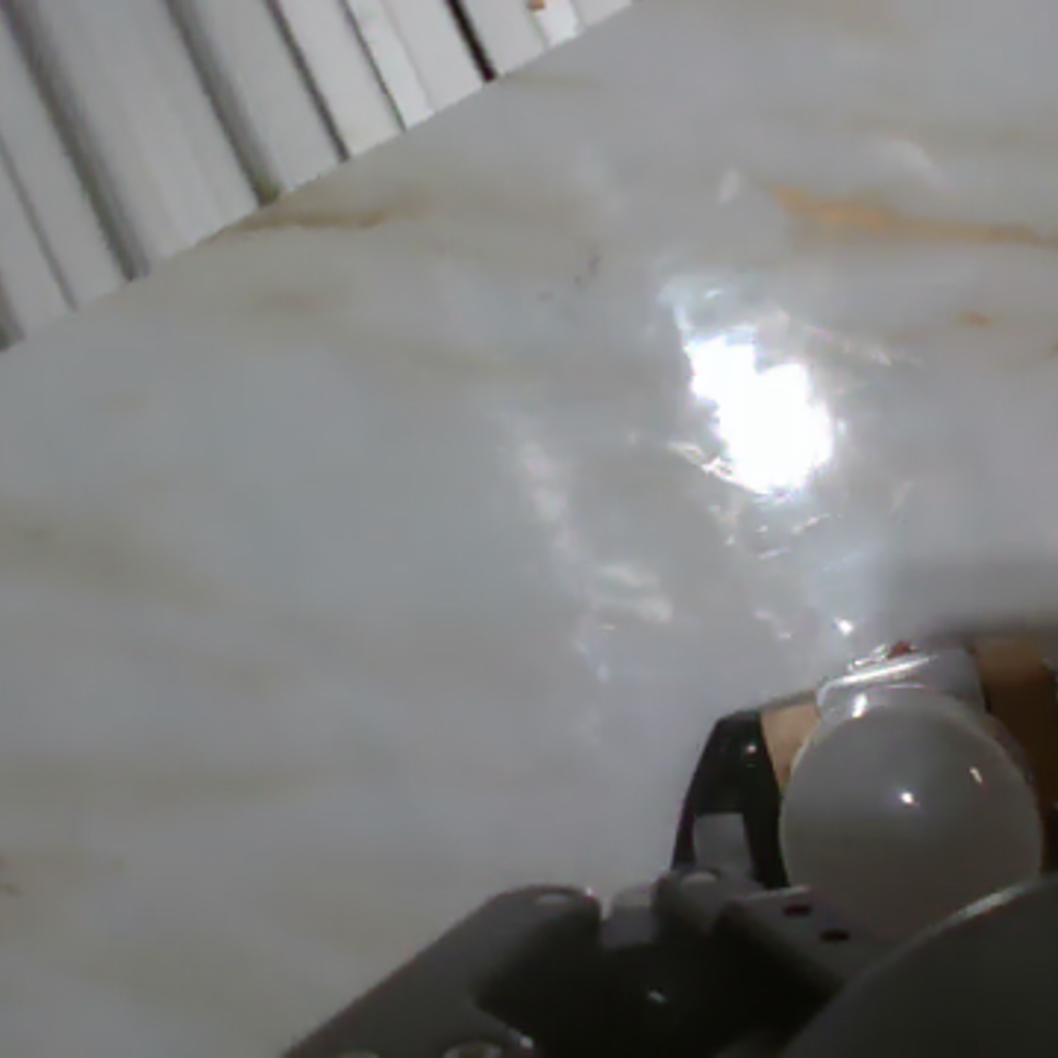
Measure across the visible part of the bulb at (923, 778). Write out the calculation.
Real span ≈ 4.4 cm
Endpoints: (782, 845), (1008, 739)
Apparent span = √((1008 - 782)² + (845 - 739)²) = 250 px
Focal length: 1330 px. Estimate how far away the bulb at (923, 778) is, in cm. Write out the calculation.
Depth = focal length · real span / apparent span = 1330 · 4.4 / 250 = 23.4 cm
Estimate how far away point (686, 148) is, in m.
0.36
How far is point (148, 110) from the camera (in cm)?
38.2
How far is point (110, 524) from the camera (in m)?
0.38
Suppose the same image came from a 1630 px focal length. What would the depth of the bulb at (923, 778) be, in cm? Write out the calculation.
Depth = focal length · real span / apparent span = 1630 · 4.4 / 250 = 28.7 cm
